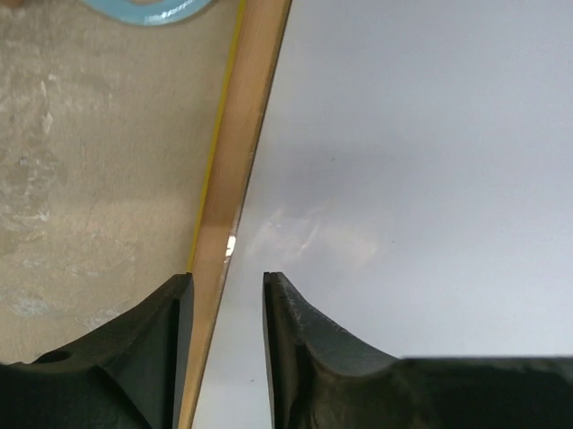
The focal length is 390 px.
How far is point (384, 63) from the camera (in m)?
0.179
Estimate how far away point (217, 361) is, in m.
0.228
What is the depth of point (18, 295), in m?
0.191
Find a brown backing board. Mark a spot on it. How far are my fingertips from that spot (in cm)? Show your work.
Where the fingertips would meet: pixel (229, 282), depth ≈ 14.8 cm
Brown backing board: pixel (247, 95), depth ≈ 17.0 cm
Ahead = object depth - fingertip depth = 17.0 - 14.8 = 2.2 cm
Right of the fingertips ≈ 0.7 cm
Down from the fingertips ≈ -7.8 cm
Distance = √(ahead² + right² + down²) = √(2.2² + 0.7² + (-7.8)²) = 8.1 cm
